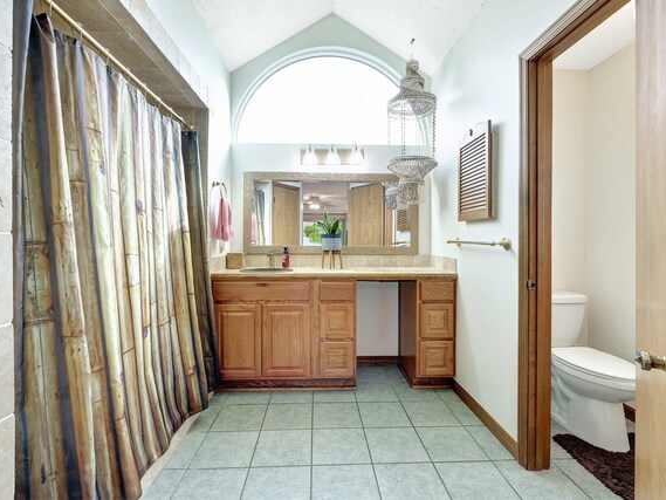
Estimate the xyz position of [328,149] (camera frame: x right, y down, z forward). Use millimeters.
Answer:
(-43, -917, 3064)

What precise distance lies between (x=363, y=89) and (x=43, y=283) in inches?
111

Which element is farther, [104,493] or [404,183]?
[404,183]

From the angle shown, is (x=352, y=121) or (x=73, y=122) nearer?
(x=73, y=122)

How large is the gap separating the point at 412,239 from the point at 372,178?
26.3 inches

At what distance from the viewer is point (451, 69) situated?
99.6 inches

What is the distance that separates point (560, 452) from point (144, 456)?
204 centimetres

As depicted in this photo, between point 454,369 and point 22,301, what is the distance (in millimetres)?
2456

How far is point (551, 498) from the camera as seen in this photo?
4.75ft

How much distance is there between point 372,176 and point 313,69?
1.11 m

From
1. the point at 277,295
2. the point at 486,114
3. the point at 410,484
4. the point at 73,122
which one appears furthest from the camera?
the point at 277,295

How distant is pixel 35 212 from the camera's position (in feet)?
3.45

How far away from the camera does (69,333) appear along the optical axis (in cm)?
107

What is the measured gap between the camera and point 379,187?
309 centimetres

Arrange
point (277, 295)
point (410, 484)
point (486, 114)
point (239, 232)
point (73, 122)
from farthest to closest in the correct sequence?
point (239, 232) → point (277, 295) → point (486, 114) → point (410, 484) → point (73, 122)

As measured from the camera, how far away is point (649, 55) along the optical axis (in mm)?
778

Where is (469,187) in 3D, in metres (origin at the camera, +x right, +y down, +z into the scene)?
(0.88, -0.40, 2.16)

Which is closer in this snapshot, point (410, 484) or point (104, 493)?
point (104, 493)

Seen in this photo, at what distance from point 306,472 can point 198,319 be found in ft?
3.72

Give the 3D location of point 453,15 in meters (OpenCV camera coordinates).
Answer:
(0.80, -1.55, 2.23)

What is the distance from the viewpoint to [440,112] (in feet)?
9.00

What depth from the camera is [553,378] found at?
83.0 inches

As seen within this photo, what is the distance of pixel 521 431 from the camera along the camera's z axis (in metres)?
1.66
